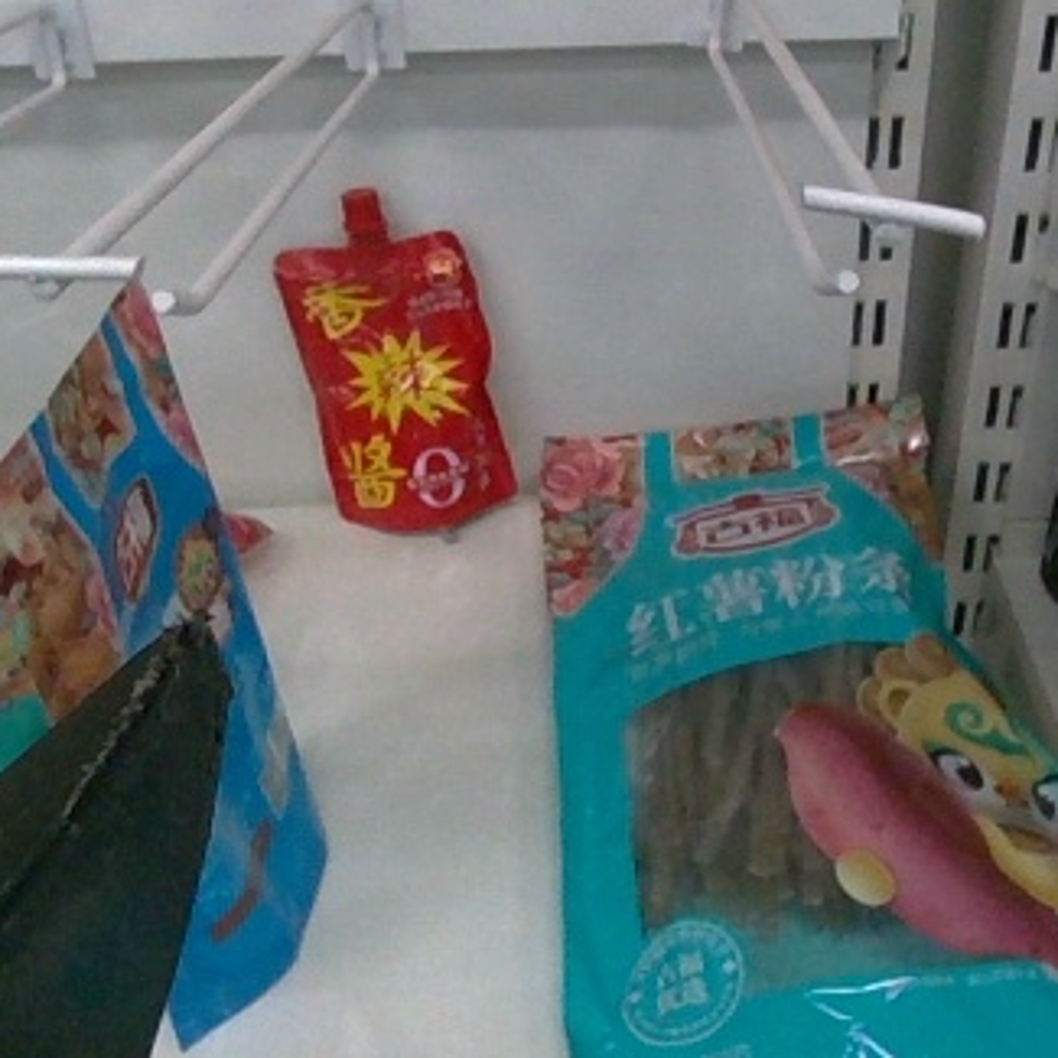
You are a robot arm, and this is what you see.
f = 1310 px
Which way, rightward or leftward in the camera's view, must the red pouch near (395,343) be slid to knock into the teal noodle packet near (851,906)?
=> Rightward
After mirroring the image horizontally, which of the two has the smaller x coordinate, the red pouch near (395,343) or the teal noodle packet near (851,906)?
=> The teal noodle packet
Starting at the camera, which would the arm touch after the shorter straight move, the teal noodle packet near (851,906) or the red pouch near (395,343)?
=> The teal noodle packet
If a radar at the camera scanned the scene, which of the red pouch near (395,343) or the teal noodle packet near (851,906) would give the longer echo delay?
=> The red pouch
